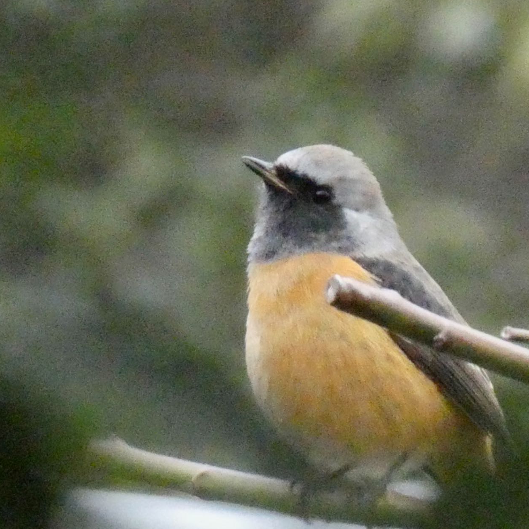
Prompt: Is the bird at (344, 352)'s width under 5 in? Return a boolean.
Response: true

